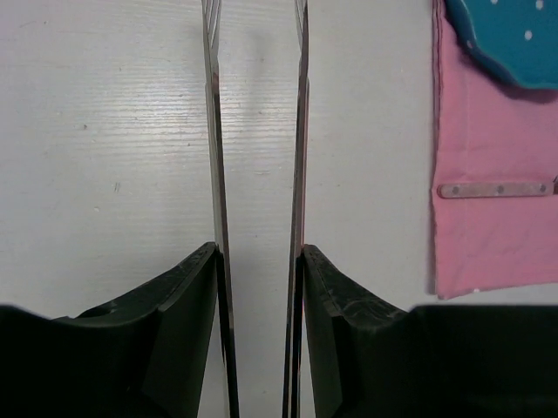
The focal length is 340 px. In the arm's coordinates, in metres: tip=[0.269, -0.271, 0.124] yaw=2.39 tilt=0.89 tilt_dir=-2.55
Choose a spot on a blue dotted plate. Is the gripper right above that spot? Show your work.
Blue dotted plate: at (510, 35)
Where the gripper would land: (228, 231)
Error right in the picture ≈ 0.231 m
Error up in the picture ≈ 0.160 m
Picture right, in the arm's axes = (cos(yaw), sin(yaw)) = (cos(2.39), sin(2.39)) = (-0.731, 0.683)
Picture up, in the arm's axes = (-sin(yaw), cos(yaw)) = (-0.683, -0.731)
Move = error right · picture right + error up · picture up = 0.231 · (-0.731, 0.683) + 0.160 · (-0.683, -0.731) = (-0.278, 0.041) m
Goal = tip + move = (0.269, -0.271) + (-0.278, 0.041) = (-0.009, -0.230) m
Length of the move = √((-0.278)² + 0.041²) = 0.281 m
Lined up (within 0.02 m)? 0.281 ≥ 0.02, so no
